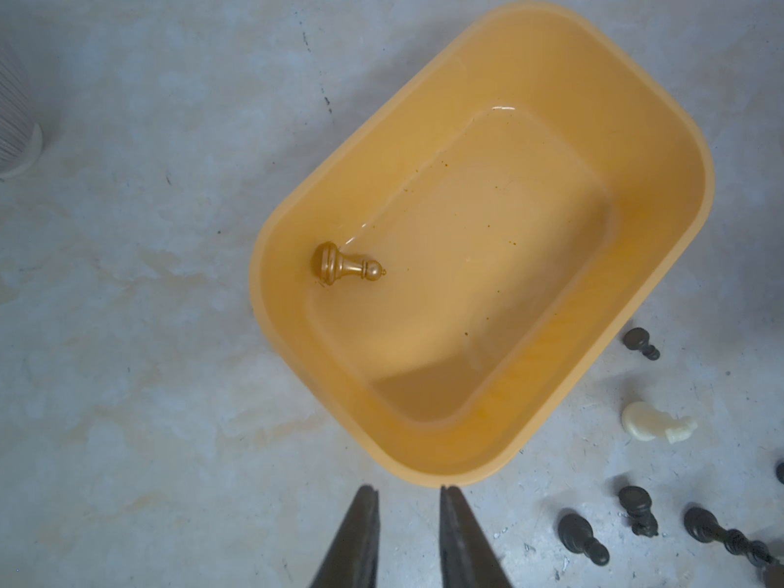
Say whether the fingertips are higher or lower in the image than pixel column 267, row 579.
In the image, the fingertips appear higher than pixel column 267, row 579.
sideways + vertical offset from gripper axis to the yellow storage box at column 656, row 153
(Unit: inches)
It's 6 in to the right and 3 in up.
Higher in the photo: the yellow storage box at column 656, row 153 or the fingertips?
The yellow storage box at column 656, row 153 is higher in the photo.
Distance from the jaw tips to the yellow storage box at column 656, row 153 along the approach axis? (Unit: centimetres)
About 15 cm, forward only.
